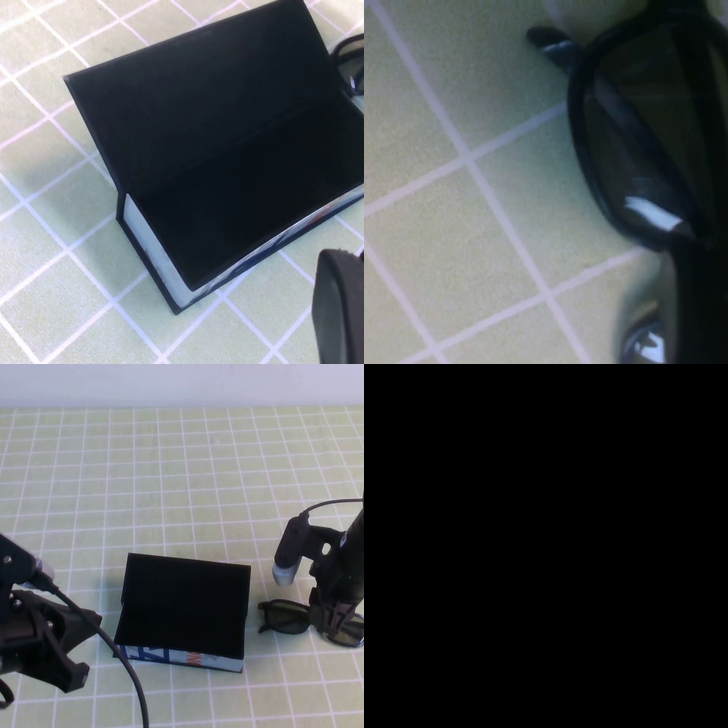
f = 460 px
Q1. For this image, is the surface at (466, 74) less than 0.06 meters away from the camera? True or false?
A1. False

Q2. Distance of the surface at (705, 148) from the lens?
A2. 0.127 meters

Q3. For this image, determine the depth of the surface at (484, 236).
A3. 0.144 meters

